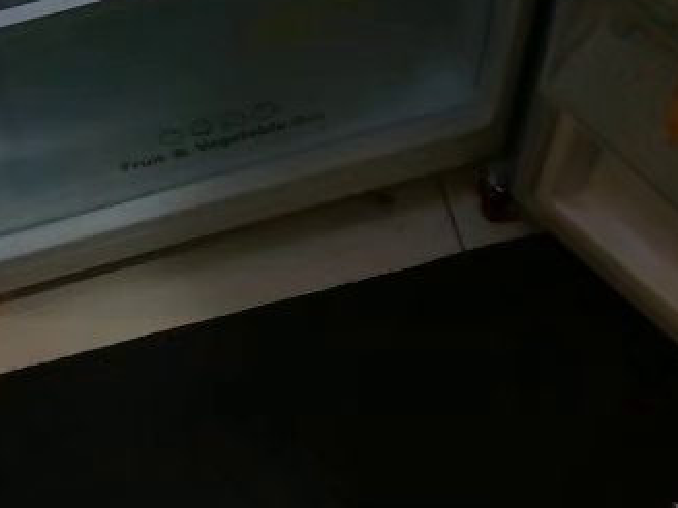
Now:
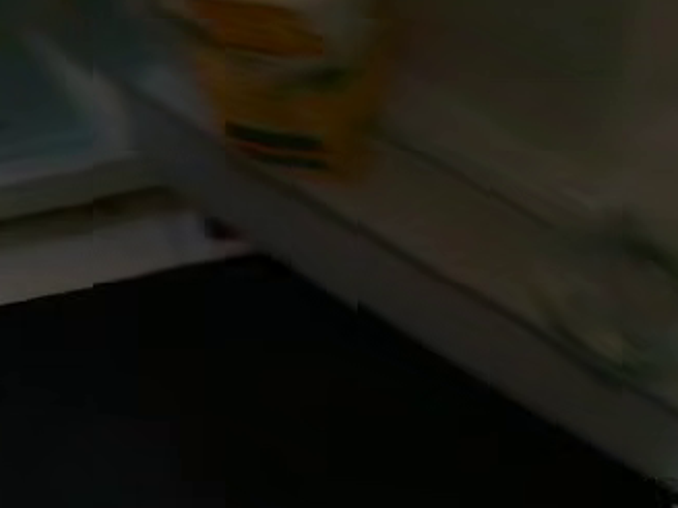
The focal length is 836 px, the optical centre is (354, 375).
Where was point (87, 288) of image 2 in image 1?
[370, 279]
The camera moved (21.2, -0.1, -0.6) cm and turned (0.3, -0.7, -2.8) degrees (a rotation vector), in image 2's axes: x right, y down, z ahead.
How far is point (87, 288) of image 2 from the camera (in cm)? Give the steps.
Same point in image 1: (370, 279)
Lens distortion: small
With the camera's turn undone = (370, 279) rotated by (-0.3, 0.7, 2.8) degrees = (385, 285)
Parallax in x = 385 - 87 = 298 px
Pixels from centre = 385 - 354 = 31 px
Depth = (focal length * move right - pixels from centre * move ahead) / parallax = (836 * 21.2 - 31 * (-0.6)) / 298 = (17723.2 - (-18.6)) / 298 = 17741.8 / 298 = 59.5 cm
